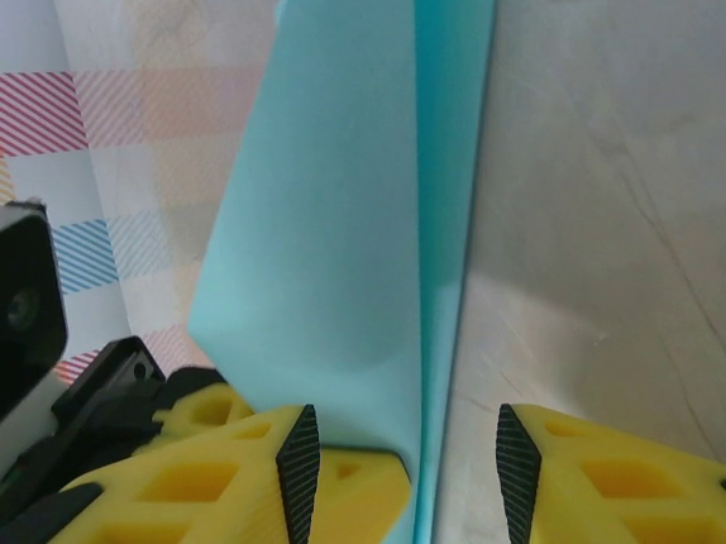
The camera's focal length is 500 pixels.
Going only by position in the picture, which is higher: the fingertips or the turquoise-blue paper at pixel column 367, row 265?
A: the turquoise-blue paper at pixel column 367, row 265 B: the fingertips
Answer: A
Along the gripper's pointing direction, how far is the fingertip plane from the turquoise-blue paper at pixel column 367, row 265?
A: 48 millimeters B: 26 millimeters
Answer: B
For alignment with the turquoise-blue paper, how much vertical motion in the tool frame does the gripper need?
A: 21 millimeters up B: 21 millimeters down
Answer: A
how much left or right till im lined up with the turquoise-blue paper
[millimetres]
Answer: 8 millimeters left
